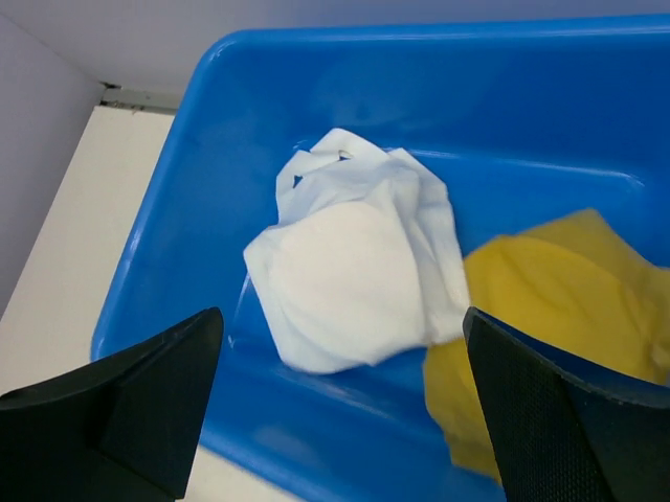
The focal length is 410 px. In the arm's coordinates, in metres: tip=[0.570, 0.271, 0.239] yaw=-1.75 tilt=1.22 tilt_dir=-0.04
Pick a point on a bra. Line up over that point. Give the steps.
Bra: pixel (351, 268)
Spot straight below the gripper: (433, 352)
Gap right in the image ~ -0.057 m
Gap up in the image ~ 0.067 m
Image right, in the arm's axes = (cos(yaw), sin(yaw)) = (cos(-1.75), sin(-1.75)) = (-0.178, -0.984)
Image up, in the arm's axes = (-sin(yaw), cos(yaw)) = (0.984, -0.178)
Move = gap right * image right + gap up * image up = -0.057 * (-0.178, -0.984) + 0.067 * (0.984, -0.178) = (0.076, 0.044) m
Target = tip + move = (0.570, 0.271) + (0.076, 0.044) = (0.646, 0.315) m
Length of the move = sqrt(0.076**2 + 0.044**2) = 0.088 m
Lined up to begin with (within 0.02 m)? 0.088 >= 0.02, so no
